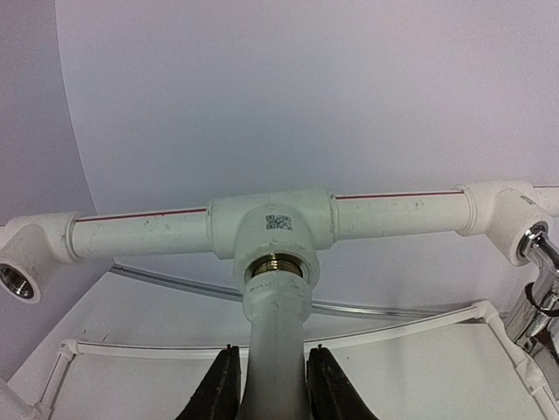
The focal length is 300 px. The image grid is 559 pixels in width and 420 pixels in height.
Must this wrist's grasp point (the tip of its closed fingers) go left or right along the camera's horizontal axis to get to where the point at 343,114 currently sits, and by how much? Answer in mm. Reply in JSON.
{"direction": "right", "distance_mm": 107}

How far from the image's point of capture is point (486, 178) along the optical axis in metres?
0.418

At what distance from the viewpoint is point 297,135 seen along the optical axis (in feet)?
1.579

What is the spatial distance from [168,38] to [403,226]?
50.5cm

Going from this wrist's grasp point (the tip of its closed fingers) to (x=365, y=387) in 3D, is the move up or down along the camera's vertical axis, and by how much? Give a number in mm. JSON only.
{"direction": "down", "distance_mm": 244}

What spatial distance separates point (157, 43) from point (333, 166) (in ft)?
1.267

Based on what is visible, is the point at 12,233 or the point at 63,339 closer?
the point at 12,233

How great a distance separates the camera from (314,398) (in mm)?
75

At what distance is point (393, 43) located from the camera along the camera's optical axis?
37.1 centimetres

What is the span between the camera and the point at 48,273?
146 millimetres

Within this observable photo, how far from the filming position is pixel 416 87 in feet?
1.285

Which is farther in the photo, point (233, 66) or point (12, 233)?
point (233, 66)

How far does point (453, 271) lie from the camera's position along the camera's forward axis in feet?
1.682

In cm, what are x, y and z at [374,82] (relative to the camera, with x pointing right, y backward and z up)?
(15.1, -40.8, 19.2)

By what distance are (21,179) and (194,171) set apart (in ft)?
1.315

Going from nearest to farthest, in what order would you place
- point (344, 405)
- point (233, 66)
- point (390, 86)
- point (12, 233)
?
point (344, 405) < point (12, 233) < point (390, 86) < point (233, 66)

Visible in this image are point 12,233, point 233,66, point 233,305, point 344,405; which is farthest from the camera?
point 233,305

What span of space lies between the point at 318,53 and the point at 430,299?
51.8 centimetres

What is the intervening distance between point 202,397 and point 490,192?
183 mm

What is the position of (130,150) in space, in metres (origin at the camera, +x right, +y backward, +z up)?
(-0.307, -0.591, 0.130)

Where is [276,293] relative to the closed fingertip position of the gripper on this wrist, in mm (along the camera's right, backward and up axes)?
(-1, -14, 21)

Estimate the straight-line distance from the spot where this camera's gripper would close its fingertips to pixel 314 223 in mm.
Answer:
73

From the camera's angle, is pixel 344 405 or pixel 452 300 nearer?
pixel 344 405

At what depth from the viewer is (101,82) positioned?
0.530 metres

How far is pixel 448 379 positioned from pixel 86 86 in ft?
3.066

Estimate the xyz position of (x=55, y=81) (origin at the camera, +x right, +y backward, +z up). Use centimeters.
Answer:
(-51.4, -53.8, 30.4)

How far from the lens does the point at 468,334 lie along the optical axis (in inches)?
19.02
